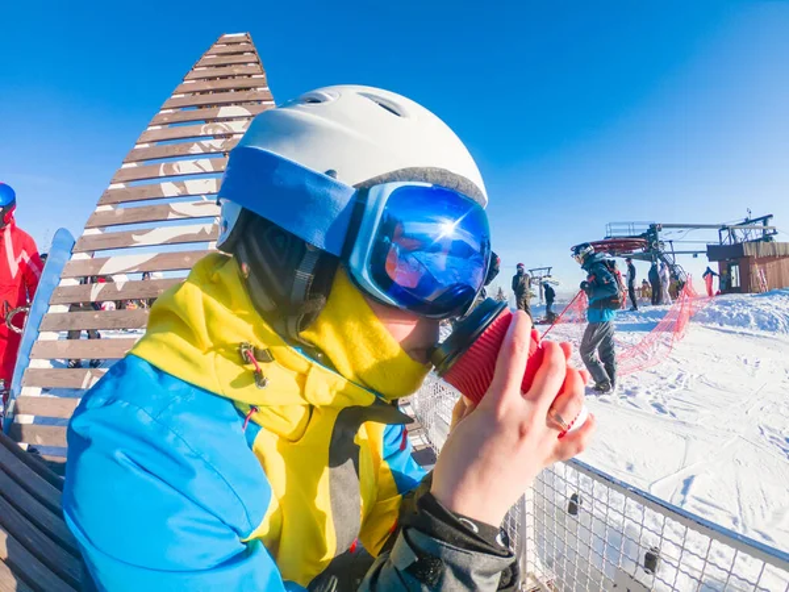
Query: Find the depth of the red cup @ (483, 354).
Result: Maybe 34.9 centimeters.
Query: Find the depth of the white ski helmet @ (346, 157).
Result: Maybe 40.9 centimeters.
Query: Find the depth of the mirrored goggle lens.
Result: Maybe 40.7 centimeters.
Query: Find the depth of the ski goggles @ (375, 230).
Result: Maybe 39.0 centimeters.
